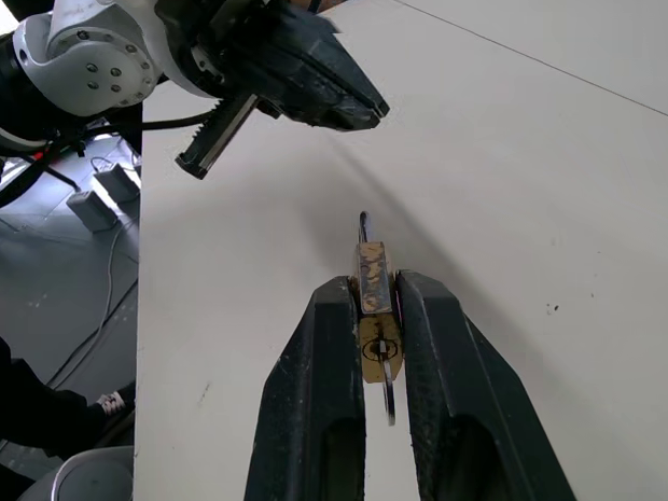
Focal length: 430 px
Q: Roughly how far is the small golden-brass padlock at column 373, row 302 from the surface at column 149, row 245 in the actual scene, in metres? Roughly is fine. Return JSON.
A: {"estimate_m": 0.28}
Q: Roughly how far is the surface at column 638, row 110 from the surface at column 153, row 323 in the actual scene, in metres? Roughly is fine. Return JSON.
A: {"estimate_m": 0.34}
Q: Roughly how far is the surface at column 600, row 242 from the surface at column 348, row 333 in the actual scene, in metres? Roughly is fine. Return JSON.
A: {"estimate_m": 0.20}
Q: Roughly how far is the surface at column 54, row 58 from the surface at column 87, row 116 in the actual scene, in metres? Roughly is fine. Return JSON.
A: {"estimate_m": 0.03}
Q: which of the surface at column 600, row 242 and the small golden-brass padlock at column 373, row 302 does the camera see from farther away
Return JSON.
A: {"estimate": "surface at column 600, row 242"}
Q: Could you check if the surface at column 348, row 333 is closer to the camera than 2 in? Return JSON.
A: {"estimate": false}
